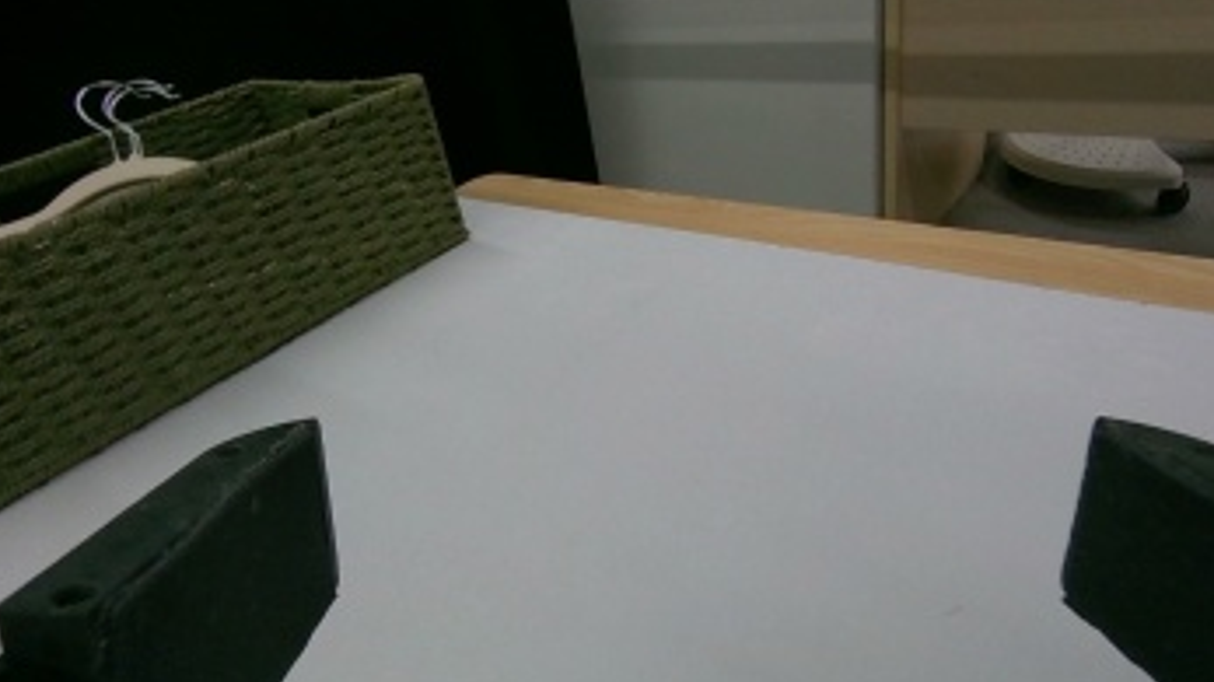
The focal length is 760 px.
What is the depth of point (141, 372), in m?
0.43
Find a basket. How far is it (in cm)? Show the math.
Position in the image: (61, 334)
Opposite edges: (97, 203), (203, 387)
Span in pixels = √((203 - 97)² + (387 - 203)²) = 212 px
True span ≈ 11.6 cm
Distance = focal length × true span / span in pixels = 760 × 11.6 / 212 = 41.6 cm
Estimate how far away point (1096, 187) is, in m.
1.64
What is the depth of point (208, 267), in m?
0.45
